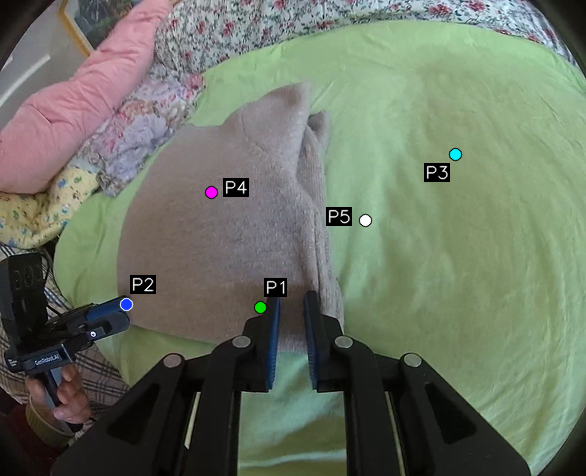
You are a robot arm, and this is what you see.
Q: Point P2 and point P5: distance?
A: approx. 8 inches
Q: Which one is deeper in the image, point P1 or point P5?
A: point P5
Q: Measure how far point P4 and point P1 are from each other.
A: approx. 4 inches
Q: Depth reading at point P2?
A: approx. 6 inches
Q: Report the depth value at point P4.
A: approx. 6 inches
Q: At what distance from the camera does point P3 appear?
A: approx. 6 inches
